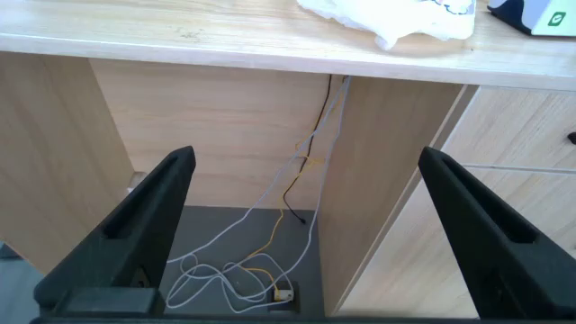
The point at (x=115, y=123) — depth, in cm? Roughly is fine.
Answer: 98
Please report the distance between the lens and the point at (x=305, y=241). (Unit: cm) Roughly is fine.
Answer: 121
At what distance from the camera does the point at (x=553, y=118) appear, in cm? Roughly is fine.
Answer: 36
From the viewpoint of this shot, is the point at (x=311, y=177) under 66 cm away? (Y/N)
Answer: N.
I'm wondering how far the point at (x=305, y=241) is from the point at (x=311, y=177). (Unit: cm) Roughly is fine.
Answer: 27
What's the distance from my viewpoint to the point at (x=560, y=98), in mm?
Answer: 343
